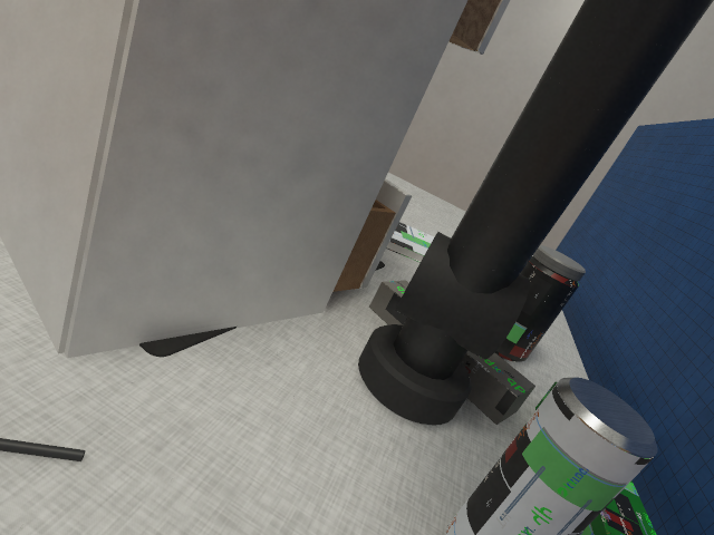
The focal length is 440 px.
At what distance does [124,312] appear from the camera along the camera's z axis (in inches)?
11.48

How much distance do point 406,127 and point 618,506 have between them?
337mm

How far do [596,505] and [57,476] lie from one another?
269 mm

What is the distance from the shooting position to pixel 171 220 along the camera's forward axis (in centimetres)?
27.7

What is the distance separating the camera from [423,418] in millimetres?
363

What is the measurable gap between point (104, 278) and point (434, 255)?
0.23 m

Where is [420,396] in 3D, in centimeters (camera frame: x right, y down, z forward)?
(5.1, 10.4, 35.4)

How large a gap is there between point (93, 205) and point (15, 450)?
130 millimetres

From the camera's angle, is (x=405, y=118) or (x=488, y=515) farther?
(x=405, y=118)

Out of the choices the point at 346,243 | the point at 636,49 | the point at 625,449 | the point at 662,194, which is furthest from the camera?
the point at 662,194

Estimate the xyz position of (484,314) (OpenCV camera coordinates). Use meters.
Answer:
(0.097, 0.036, 0.334)

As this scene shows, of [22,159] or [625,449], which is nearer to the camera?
[625,449]

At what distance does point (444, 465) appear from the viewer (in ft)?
1.11

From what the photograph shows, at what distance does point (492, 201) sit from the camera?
30.5cm

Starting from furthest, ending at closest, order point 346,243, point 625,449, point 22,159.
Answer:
point 346,243 > point 22,159 > point 625,449

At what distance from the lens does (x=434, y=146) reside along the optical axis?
2666 millimetres

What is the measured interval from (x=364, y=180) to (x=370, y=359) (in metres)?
0.16

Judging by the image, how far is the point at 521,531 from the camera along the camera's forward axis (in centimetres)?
23.3

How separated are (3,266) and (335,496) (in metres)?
0.29

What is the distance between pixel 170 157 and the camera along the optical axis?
0.25 meters

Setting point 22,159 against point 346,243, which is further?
point 346,243

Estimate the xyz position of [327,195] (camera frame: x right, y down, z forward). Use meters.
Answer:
(-0.025, -0.060, 0.365)

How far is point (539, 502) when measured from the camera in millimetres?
226
